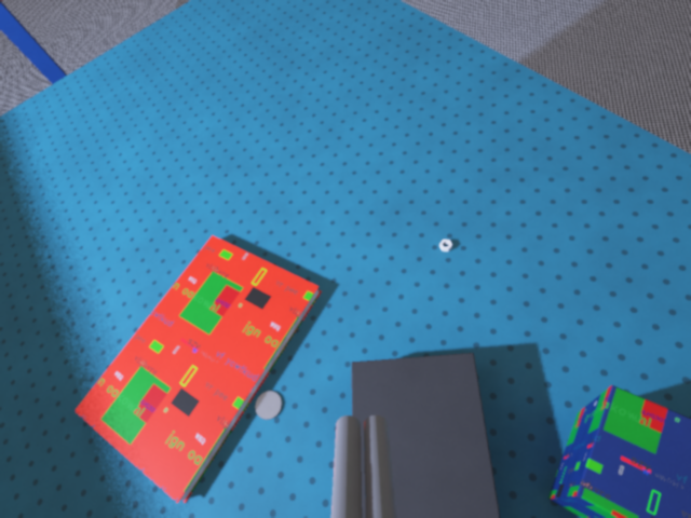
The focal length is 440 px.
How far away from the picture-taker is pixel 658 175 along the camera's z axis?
39.8 cm

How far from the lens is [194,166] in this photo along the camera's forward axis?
1.775ft

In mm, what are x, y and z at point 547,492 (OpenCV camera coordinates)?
(139, 160, 300)

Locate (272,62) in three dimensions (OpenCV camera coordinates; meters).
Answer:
(-0.102, -0.276, 0.612)

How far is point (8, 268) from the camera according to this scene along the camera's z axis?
0.525 metres

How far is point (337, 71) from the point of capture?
0.571 meters

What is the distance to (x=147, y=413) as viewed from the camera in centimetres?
38.0

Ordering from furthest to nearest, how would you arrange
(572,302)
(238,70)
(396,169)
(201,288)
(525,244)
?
1. (238,70)
2. (396,169)
3. (201,288)
4. (525,244)
5. (572,302)

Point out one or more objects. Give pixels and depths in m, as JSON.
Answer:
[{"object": "nut", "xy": [446, 248], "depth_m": 0.403}, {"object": "coin", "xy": [268, 405], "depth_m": 0.371}, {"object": "book", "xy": [198, 364], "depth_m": 0.393}, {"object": "box", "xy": [430, 434], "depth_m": 0.305}]

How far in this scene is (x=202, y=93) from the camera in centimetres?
61.2

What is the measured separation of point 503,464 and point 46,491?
382 millimetres

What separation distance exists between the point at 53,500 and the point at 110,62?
638mm

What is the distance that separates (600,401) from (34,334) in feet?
1.730

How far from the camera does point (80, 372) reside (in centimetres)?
43.0

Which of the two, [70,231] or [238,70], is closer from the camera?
[70,231]

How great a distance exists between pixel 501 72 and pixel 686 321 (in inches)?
12.74

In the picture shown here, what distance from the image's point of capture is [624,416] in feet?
0.781

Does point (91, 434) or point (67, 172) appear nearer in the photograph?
point (91, 434)
